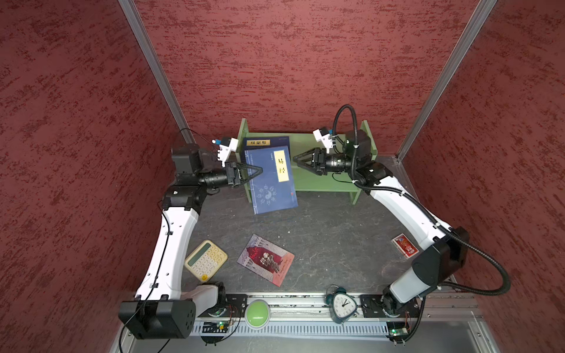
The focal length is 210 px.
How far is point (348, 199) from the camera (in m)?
1.050
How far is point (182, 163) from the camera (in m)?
0.497
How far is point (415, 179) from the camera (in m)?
1.152
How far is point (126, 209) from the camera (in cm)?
73.5
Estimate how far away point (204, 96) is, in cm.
98.8
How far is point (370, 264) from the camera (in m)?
0.864
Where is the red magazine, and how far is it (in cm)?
(267, 261), 84.8 cm
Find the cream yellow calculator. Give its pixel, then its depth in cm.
(207, 259), 83.7 cm
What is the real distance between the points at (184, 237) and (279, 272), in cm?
48.3
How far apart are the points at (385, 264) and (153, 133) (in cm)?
108.6
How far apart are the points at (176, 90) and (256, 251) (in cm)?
79.9
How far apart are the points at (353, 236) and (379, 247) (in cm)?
11.0
